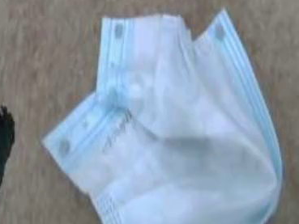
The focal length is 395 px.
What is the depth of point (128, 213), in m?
0.177
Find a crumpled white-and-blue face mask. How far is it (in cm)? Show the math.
Position in the image: (176, 162)
Edge pixels: (85, 193), (267, 108)
Apparent span = sqrt((267 - 85)^2 + (193 - 108)^2) = 201 px
Actual span ≈ 9.3 cm
Depth = focal length * actual span / apparent span = 395 * 9.3 / 201 = 18.3 cm
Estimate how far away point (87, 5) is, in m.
0.226
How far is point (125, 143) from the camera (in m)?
0.187
